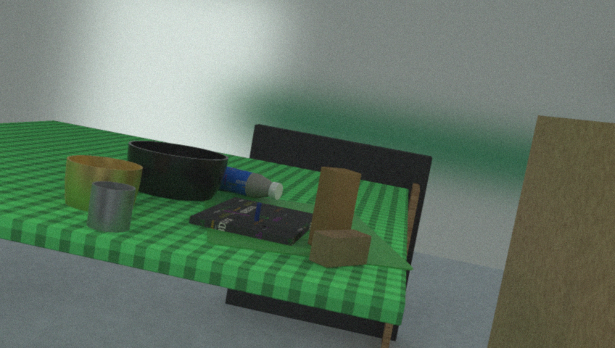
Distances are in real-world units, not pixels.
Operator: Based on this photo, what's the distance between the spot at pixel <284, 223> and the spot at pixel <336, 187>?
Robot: 13.1 cm
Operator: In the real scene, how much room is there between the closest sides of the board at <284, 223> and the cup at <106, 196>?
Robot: 9.8 cm
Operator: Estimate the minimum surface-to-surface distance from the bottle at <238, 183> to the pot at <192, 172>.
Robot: 2.7 cm
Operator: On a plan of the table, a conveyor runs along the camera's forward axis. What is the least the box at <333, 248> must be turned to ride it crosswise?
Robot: 43 degrees
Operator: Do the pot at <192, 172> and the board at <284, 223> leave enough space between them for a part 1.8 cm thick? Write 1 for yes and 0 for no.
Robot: 1
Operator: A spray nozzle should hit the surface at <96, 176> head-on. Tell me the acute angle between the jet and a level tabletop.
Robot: 2 degrees
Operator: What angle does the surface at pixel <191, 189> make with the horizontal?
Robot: 71 degrees
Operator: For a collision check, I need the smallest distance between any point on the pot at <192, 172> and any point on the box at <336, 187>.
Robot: 23.6 cm
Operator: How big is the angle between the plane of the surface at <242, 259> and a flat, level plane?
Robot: 0 degrees
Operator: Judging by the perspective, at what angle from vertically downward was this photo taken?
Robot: 83 degrees
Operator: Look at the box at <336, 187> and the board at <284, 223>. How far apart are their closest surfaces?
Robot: 1.6 cm
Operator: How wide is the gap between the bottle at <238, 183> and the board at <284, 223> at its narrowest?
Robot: 6.7 cm
